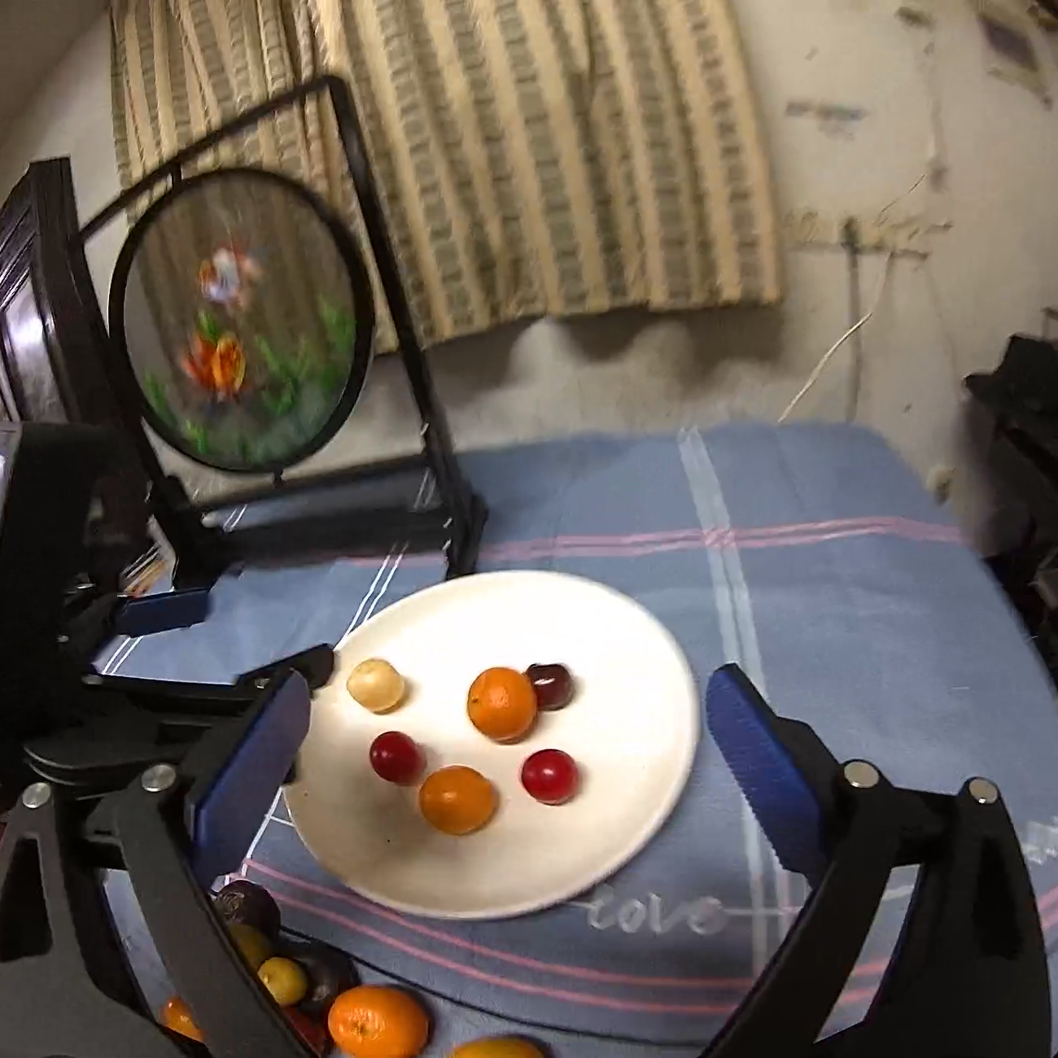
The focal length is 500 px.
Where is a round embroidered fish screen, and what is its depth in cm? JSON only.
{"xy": [242, 318], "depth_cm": 36.3}
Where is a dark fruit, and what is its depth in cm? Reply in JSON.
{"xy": [551, 684], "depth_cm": 30.0}
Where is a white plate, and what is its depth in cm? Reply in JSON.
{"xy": [632, 644], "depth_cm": 31.2}
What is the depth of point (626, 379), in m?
1.01
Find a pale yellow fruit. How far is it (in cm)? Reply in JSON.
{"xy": [376, 684], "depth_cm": 31.6}
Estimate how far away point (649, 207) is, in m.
0.66
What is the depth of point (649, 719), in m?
0.27
